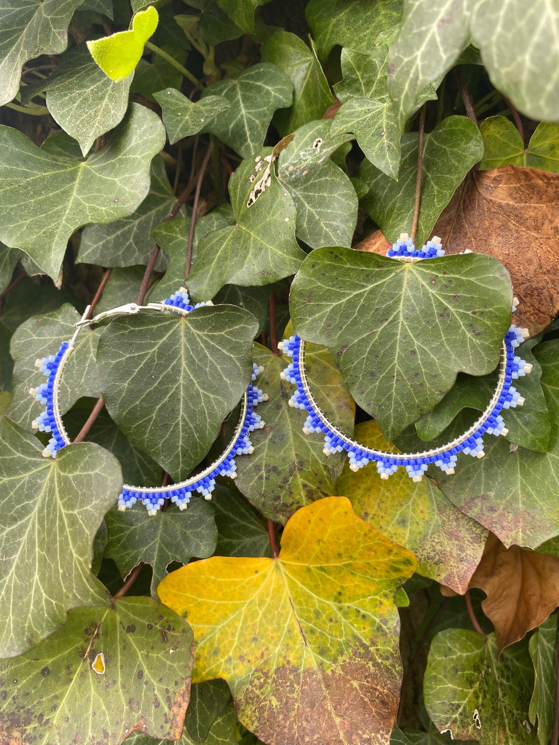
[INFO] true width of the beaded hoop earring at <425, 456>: 6.2 cm
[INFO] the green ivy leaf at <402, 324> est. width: 5.3 cm
